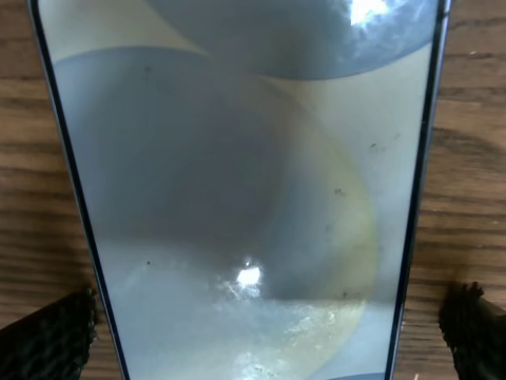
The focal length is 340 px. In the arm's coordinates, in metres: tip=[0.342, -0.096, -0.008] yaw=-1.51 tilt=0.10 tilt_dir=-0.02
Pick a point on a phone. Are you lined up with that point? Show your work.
Phone: pixel (245, 107)
Spot straight below the gripper: (255, 310)
Gap right in the image ≈ -0.003 m
Gap up in the image ≈ 0.055 m
Image right, in the arm's axes = (cos(yaw), sin(yaw)) = (cos(-1.51), sin(-1.51)) = (0.061, -0.998)
Image up, in the arm's axes = (-sin(yaw), cos(yaw)) = (0.998, 0.061)
Move = gap right × image right + gap up × image up = -0.003 × (0.061, -0.998) + 0.055 × (0.998, 0.061) = (0.055, 0.006) m
Target = tip + move = (0.342, -0.096) + (0.055, 0.006) = (0.397, -0.090) m
Distance to move = √(0.055² + 0.006²) = 0.055 m
Lined up (within 0.02 m)? 0.055 ≥ 0.02, so no
